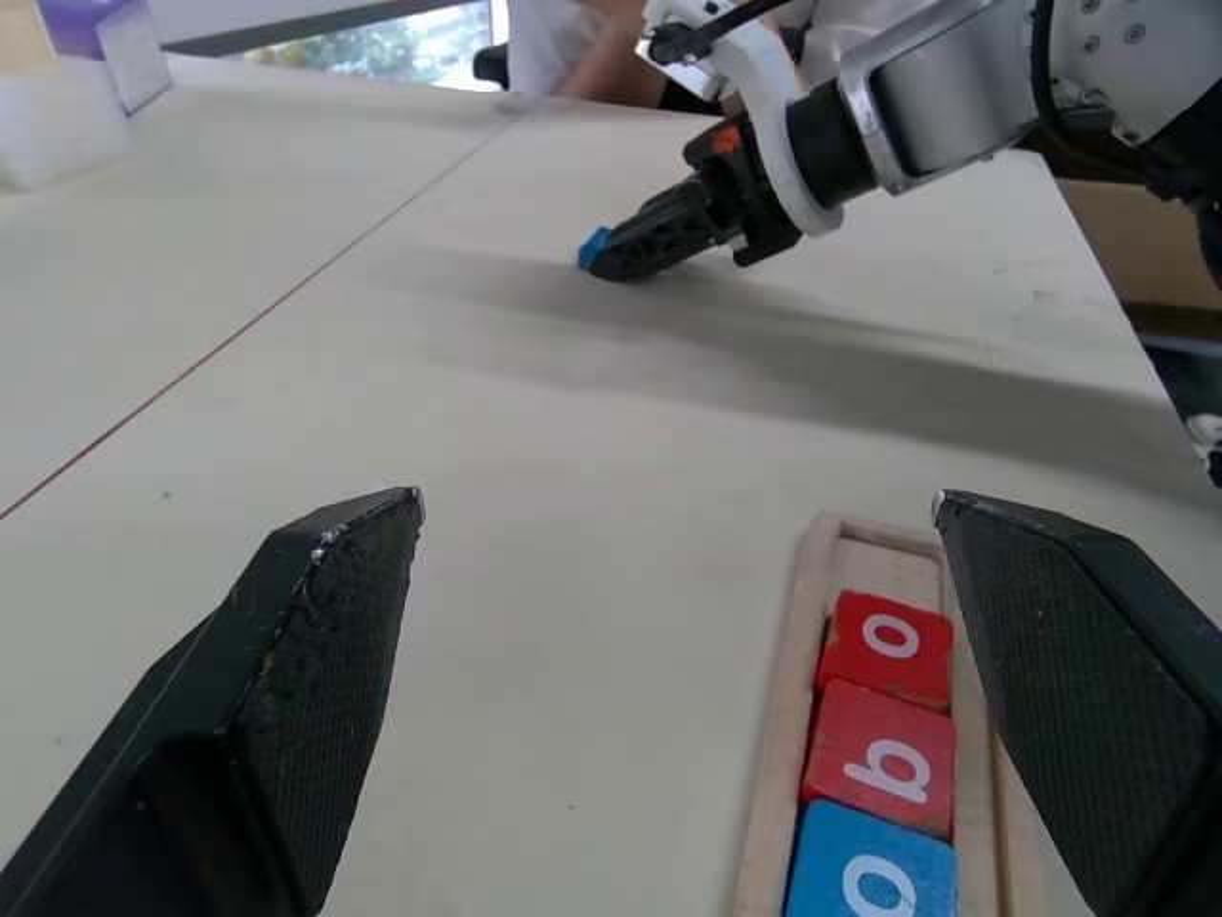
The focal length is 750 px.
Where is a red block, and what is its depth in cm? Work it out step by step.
Location: (881, 759)
Opposite edges: (813, 737), (953, 776)
Span in pixels = √((953 - 813)² + (776 - 737)²) = 145 px
True span ≈ 3.2 cm
Depth = focal length × true span / span in pixels = 750 × 3.2 / 145 = 16.6 cm
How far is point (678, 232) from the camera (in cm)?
34.0
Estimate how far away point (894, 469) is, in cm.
26.7
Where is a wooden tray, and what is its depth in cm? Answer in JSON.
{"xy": [860, 554], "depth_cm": 23.2}
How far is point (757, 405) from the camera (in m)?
0.294
